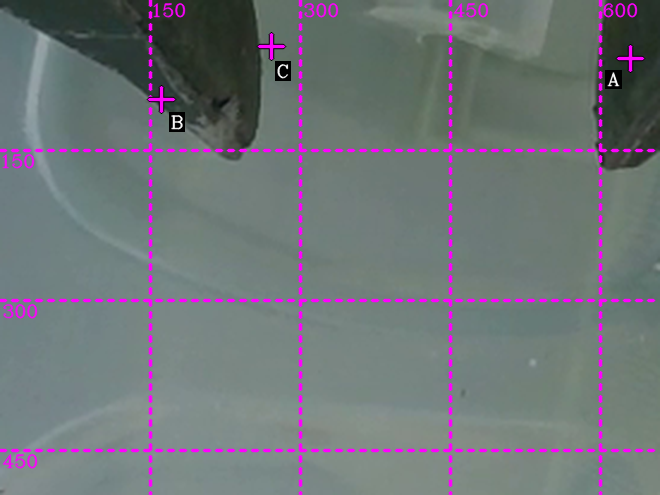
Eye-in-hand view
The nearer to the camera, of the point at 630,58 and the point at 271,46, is the point at 630,58.
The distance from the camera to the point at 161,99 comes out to 4.7 in.
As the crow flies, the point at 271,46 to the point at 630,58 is 2.2 in.
